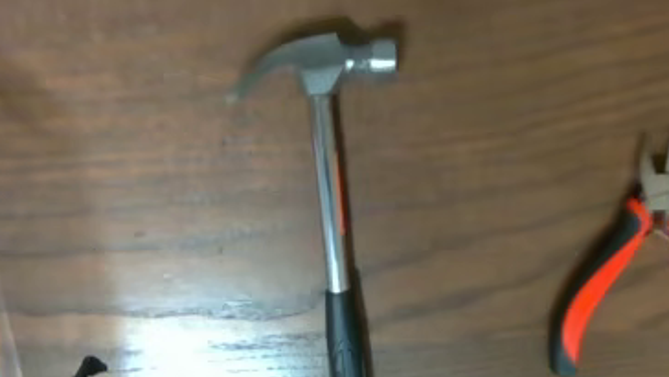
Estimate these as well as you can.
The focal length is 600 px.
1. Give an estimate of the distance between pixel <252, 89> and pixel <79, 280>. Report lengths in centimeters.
11.0 cm
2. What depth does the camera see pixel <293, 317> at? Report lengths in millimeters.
260 mm
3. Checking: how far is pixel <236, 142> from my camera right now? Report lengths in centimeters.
25.0 cm
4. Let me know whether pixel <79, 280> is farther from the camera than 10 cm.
yes
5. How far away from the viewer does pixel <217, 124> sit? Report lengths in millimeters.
249 mm
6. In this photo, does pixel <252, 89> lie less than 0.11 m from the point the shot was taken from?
no
